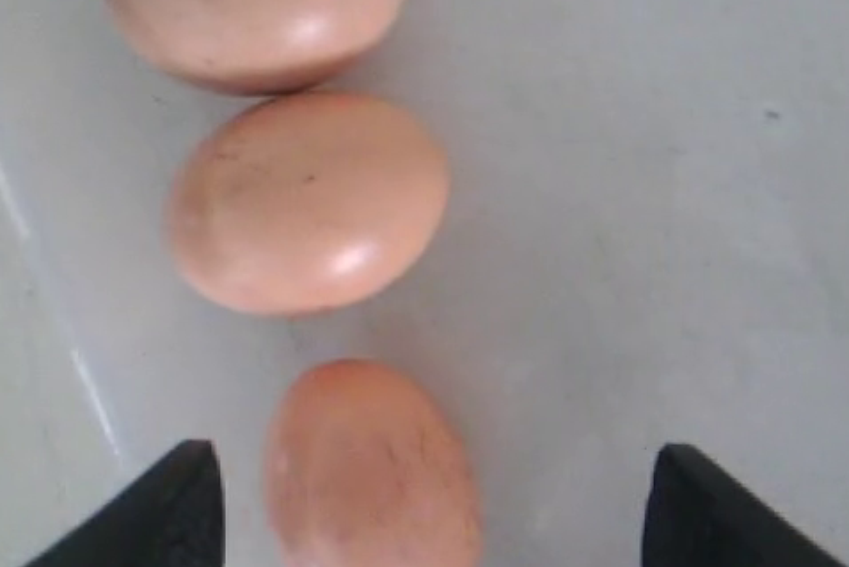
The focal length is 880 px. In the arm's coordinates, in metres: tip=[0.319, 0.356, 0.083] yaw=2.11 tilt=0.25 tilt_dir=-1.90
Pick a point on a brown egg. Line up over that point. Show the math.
Brown egg: pixel (370, 486)
Going straight down, the gripper lands at: (488, 363)
Error right in the image ≈ -0.018 m
Error up in the image ≈ -0.014 m
Image right, in the arm's axes = (cos(yaw), sin(yaw)) = (cos(2.11), sin(2.11)) = (-0.513, 0.858)
Image up, in the arm's axes = (-sin(yaw), cos(yaw)) = (-0.858, -0.513)
Move = error right × image right + error up × image up = -0.018 × (-0.513, 0.858) + (-0.014) × (-0.858, -0.513) = (0.021, -0.008) m
Target = tip + move = (0.319, 0.356) + (0.021, -0.008) = (0.340, 0.348) m
Length of the move = √(0.021² + (-0.008)²) = 0.022 m
Already lined up (within 0.02 m)? 0.022 ≥ 0.02, so no
